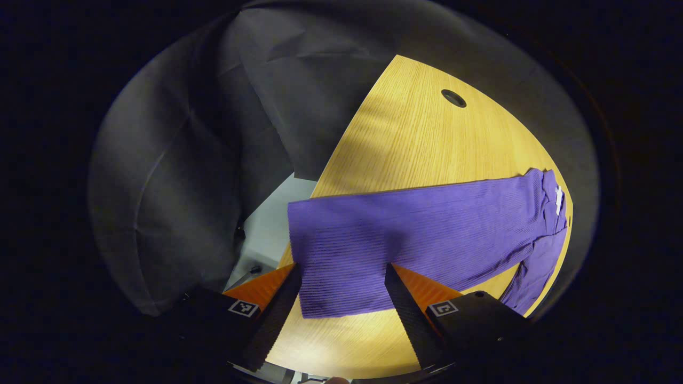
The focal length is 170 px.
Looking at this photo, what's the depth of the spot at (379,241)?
~156 millimeters
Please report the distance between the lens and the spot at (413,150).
~188 millimeters
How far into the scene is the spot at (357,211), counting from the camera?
~163 millimeters
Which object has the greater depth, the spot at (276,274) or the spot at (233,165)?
The spot at (233,165)
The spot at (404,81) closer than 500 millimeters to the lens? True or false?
True
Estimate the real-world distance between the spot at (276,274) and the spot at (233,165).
~504 millimeters
